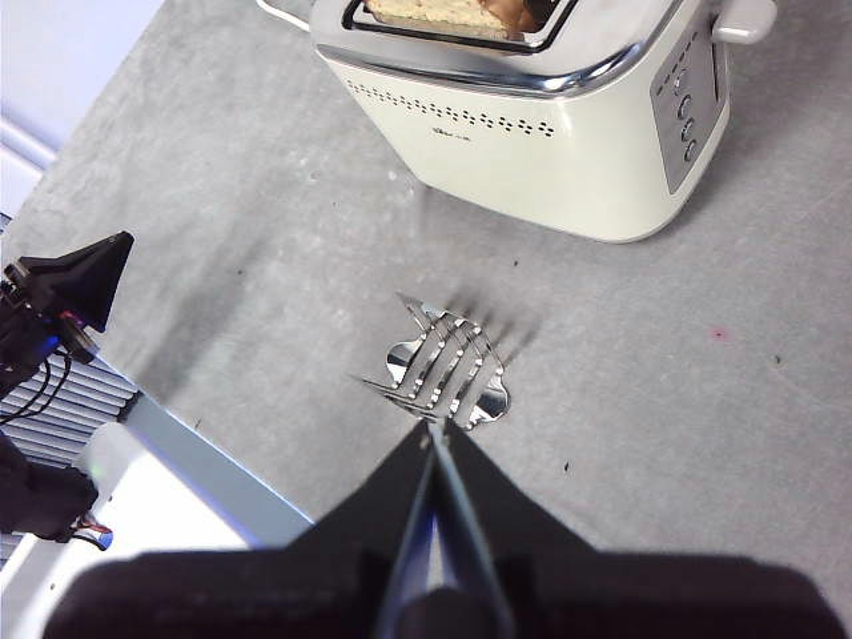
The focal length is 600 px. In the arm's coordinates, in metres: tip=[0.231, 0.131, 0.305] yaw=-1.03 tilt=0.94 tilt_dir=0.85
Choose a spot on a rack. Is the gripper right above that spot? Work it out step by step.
Rack: at (446, 365)
Where the gripper would land: (619, 588)
Error right in the picture ≈ -0.108 m
Error up in the picture ≈ 0.160 m
Picture right, in the arm's axes = (cos(yaw), sin(yaw)) = (cos(-1.03), sin(-1.03)) = (0.515, -0.857)
Picture up, in the arm's axes = (-sin(yaw), cos(yaw)) = (0.857, 0.515)
Move = error right × picture right + error up × picture up = -0.108 × (0.515, -0.857) + 0.160 × (0.857, 0.515) = (0.081, 0.175) m
Target = tip + move = (0.231, 0.131) + (0.081, 0.175) = (0.312, 0.306) m
Distance to move = √(0.081² + 0.175²) = 0.193 m
Lined up (within 0.02 m)? 0.193 ≥ 0.02, so no
